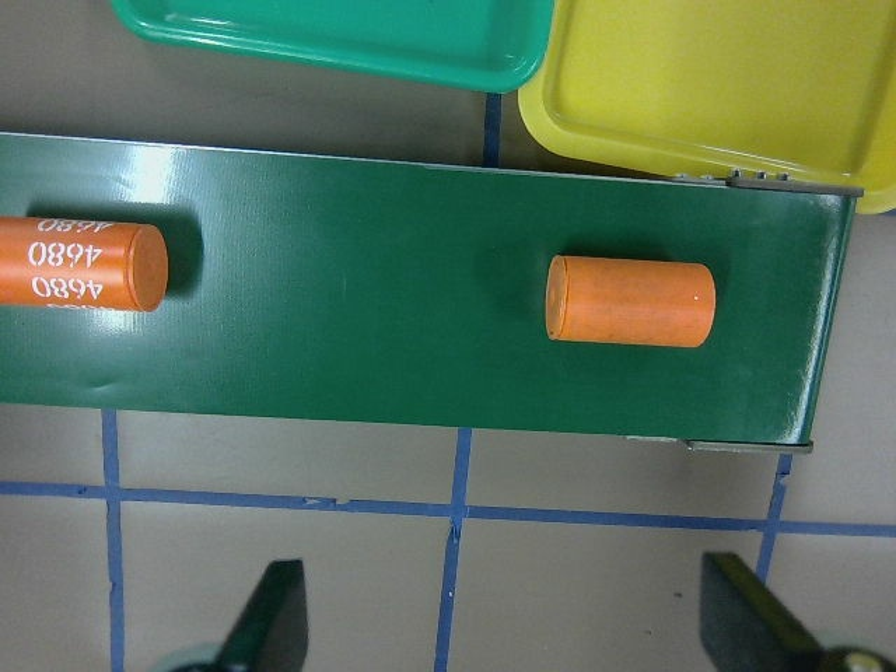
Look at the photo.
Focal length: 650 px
(1) How far am I from the plain orange cylinder at pixel (630, 301), measured at the fingertips? No need to be exact.
Solution: Roughly 0.21 m.
